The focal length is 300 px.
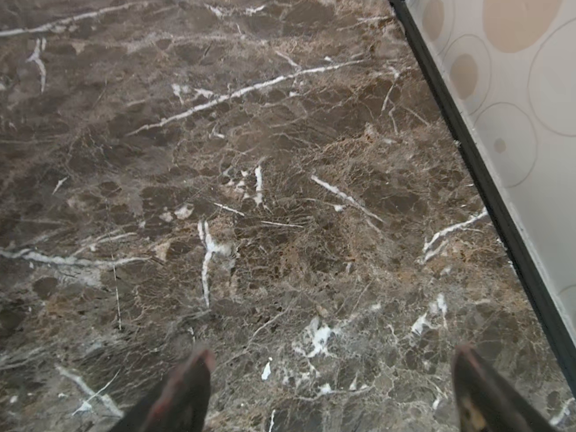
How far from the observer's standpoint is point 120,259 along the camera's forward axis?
27.5 cm

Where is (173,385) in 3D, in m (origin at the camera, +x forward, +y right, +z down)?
(0.085, -0.029, 0.041)

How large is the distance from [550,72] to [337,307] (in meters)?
0.315

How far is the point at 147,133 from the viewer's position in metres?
0.316

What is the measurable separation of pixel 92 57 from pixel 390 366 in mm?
420

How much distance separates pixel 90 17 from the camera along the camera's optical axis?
0.366 meters

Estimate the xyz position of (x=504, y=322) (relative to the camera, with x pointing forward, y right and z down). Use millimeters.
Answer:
(256, 203, 93)

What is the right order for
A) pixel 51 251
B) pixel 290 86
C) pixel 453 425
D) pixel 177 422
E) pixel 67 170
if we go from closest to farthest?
pixel 177 422 → pixel 453 425 → pixel 51 251 → pixel 67 170 → pixel 290 86

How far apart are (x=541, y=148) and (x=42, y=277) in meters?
0.488

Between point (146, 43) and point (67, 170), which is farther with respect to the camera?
point (146, 43)

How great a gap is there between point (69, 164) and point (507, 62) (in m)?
0.478

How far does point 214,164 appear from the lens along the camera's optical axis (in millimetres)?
306

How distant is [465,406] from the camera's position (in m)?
0.082

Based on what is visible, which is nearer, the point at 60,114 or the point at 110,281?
the point at 110,281

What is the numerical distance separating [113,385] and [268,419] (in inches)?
4.51

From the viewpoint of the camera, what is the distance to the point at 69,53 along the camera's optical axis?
346 mm

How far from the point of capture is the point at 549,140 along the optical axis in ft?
0.915

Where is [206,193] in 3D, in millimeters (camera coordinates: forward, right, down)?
(295, -74, -21)

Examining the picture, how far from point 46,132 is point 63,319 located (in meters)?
0.168

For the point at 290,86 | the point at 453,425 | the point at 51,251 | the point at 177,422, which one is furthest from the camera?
the point at 290,86

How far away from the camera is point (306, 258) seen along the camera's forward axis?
276mm

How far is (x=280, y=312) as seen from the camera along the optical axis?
261 mm

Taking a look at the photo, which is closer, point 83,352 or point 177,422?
point 177,422
